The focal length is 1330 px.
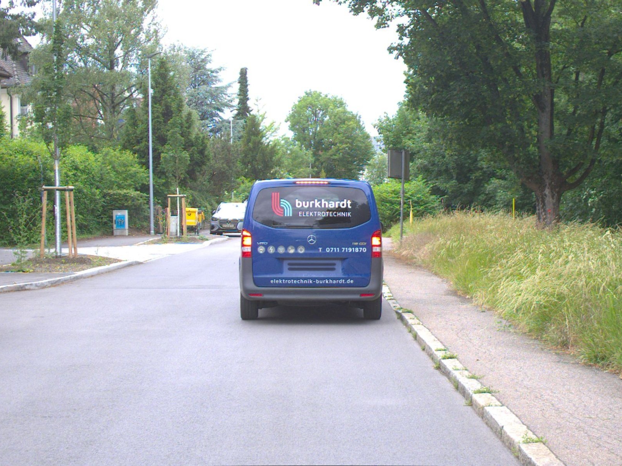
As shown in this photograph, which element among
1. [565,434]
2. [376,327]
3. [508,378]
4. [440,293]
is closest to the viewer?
[565,434]

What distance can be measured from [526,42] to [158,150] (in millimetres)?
29517

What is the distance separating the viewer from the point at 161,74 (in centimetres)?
6713

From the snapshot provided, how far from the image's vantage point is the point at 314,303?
16425mm

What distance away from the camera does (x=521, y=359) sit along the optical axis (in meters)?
12.4

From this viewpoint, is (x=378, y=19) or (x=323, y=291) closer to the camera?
(x=323, y=291)

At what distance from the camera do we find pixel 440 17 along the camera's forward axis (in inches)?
1512

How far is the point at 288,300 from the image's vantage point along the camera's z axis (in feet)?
53.5

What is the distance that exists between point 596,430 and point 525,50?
2918 centimetres

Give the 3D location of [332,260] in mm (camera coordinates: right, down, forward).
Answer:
(265, 337, 16322)

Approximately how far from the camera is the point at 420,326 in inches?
633

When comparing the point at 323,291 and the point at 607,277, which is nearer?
the point at 607,277

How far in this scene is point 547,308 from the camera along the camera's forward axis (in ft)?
43.7

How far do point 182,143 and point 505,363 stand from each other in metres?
42.7

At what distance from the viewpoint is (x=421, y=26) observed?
38.4m

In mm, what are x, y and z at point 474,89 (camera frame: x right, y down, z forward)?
(4585, -3992, 37306)

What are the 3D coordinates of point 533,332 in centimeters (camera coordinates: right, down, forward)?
(251, 111, 1501)

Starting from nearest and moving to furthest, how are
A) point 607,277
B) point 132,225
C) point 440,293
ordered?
point 607,277 < point 440,293 < point 132,225

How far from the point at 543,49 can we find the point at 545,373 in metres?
26.3

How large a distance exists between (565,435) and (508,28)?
95.4 ft

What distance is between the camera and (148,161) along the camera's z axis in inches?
2443

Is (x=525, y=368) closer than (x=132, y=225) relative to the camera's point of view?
Yes

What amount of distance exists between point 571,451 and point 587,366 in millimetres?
4392
